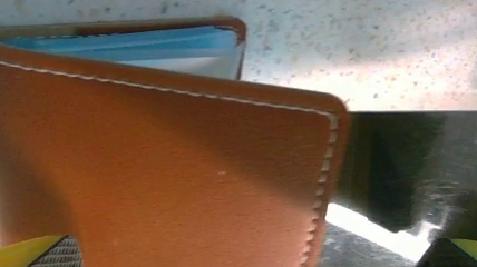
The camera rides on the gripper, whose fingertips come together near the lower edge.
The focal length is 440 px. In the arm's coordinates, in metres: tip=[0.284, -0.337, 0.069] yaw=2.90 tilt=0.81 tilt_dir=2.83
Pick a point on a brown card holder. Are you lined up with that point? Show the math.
Brown card holder: at (161, 190)
Where the gripper would land if it went straight down: (248, 253)
Gap right in the image ≈ -0.009 m
Gap up in the image ≈ 0.014 m
Image right, in the arm's axes = (cos(yaw), sin(yaw)) = (cos(2.90), sin(2.90)) = (-0.971, 0.239)
Image up, in the arm's axes = (-sin(yaw), cos(yaw)) = (-0.239, -0.971)
Move = gap right · image right + gap up · image up = -0.009 · (-0.971, 0.239) + 0.014 · (-0.239, -0.971) = (0.005, -0.016) m
Goal = tip + move = (0.284, -0.337) + (0.005, -0.016) = (0.289, -0.353) m
Distance to move = √(0.005² + (-0.016)²) = 0.017 m
Lined up (within 0.02 m)? 0.017 < 0.02, so yes
